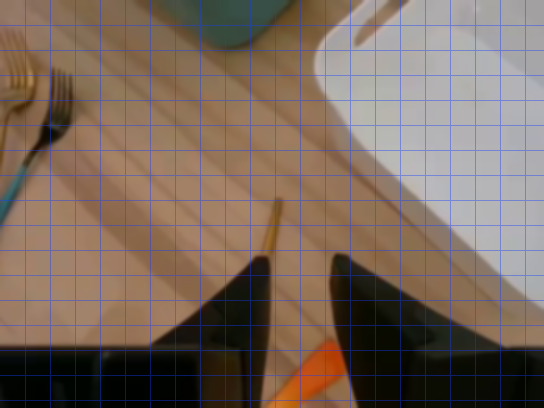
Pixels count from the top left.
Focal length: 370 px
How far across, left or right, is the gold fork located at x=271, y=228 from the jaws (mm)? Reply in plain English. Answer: Relative to the jaws, the side-to-side position of the gold fork located at x=271, y=228 is 9 mm to the left.
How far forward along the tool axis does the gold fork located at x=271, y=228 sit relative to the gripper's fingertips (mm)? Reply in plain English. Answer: The along-axis distance from the fingertips to the gold fork located at x=271, y=228 works out to 127 mm.
